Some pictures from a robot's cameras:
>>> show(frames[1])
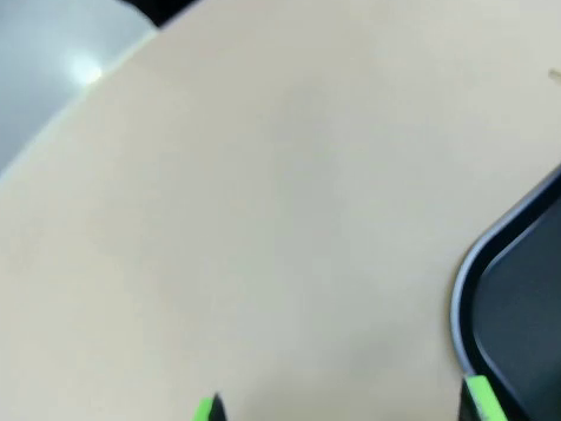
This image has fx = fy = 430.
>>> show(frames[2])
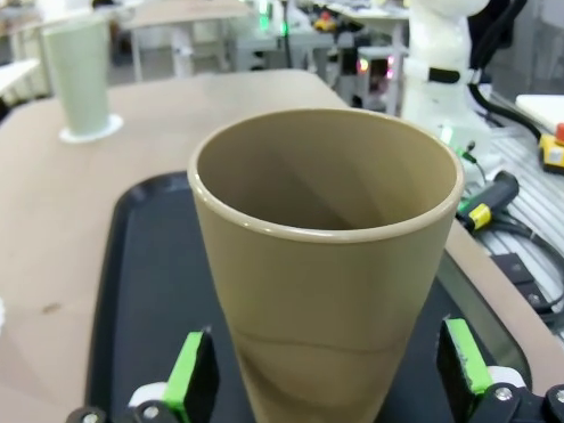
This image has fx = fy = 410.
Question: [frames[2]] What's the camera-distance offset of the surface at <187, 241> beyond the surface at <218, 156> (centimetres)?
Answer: The surface at <187, 241> sits deeper in the scene than the surface at <218, 156>, by 20.3 cm.

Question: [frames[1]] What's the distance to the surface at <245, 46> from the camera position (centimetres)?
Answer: The range from the camera to the surface at <245, 46> is 30.1 cm.

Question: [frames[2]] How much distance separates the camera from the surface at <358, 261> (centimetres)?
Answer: From the lens, the surface at <358, 261> is about 9.5 cm away.

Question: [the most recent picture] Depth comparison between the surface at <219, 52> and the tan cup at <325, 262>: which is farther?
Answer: As for the surface at <219, 52> and the tan cup at <325, 262>, the farther away is the surface at <219, 52>.

